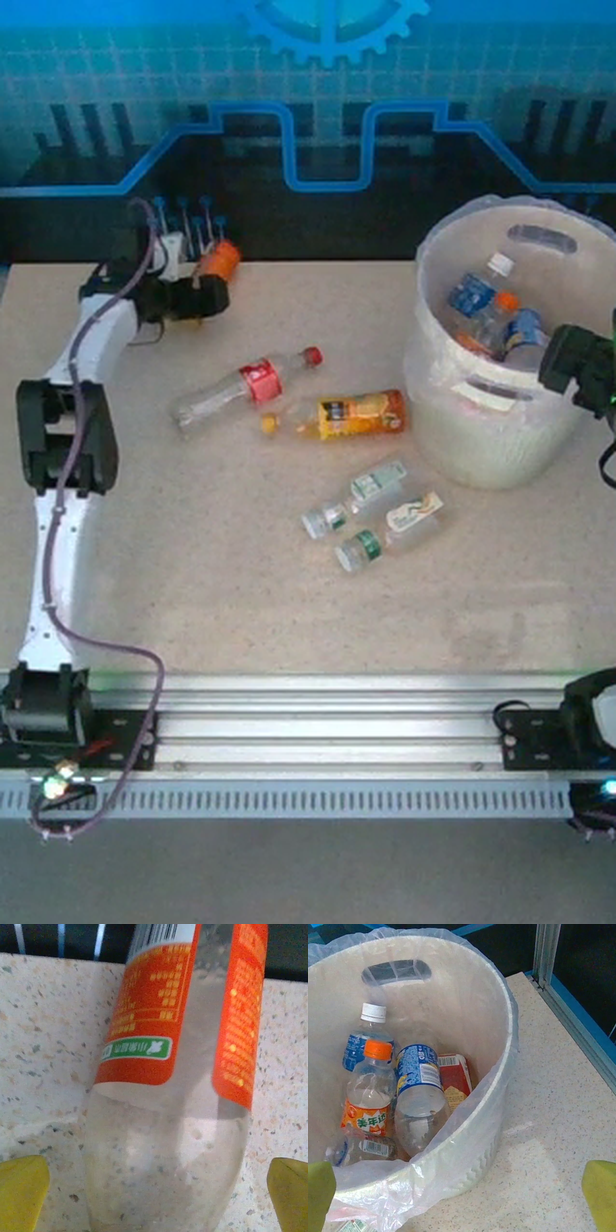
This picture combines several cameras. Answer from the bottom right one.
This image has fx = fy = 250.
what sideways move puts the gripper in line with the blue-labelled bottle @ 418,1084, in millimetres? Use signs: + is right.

-42

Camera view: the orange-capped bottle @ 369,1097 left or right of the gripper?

left

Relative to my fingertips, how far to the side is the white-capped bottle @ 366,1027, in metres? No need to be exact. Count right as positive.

-0.12

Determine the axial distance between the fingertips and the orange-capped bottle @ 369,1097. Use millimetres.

175

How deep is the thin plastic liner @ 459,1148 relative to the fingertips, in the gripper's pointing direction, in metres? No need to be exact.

0.05

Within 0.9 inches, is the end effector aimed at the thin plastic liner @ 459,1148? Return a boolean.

false

